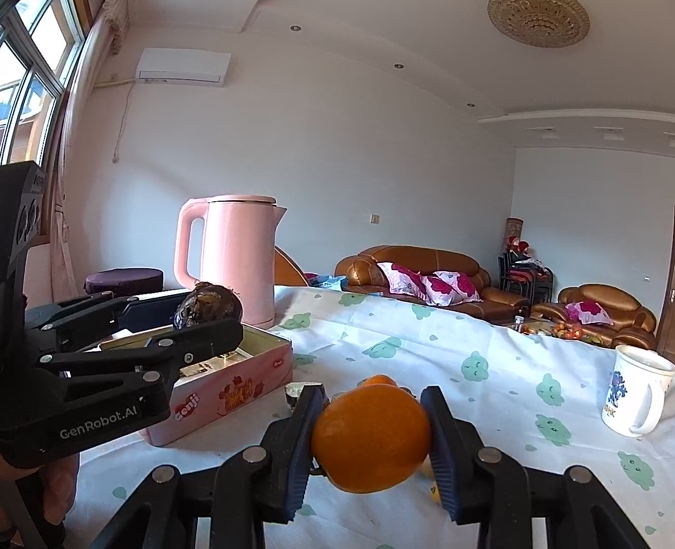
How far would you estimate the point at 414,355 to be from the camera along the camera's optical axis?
17.71 inches

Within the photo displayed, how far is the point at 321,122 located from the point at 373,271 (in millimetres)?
1507

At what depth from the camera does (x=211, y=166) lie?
92.95 inches

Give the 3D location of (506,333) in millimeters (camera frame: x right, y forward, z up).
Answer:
(270, 444, -90)

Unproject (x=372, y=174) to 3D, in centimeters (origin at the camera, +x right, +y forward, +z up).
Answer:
(34.1, 309.0, 103.1)

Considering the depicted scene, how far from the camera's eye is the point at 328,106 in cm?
274.5

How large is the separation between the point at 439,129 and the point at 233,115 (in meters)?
2.38

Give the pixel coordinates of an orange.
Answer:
[371,439]

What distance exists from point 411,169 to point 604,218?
8.759 ft

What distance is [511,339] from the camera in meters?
0.43

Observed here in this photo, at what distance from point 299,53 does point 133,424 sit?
329.6 cm

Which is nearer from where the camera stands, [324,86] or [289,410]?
[289,410]

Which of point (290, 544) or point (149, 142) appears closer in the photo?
point (290, 544)

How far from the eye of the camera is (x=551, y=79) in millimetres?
2212

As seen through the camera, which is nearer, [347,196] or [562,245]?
[347,196]

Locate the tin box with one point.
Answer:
(233,394)

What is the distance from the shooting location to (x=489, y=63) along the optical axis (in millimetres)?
2365

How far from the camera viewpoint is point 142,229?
2.16 metres

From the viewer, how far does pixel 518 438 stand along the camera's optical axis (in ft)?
0.79
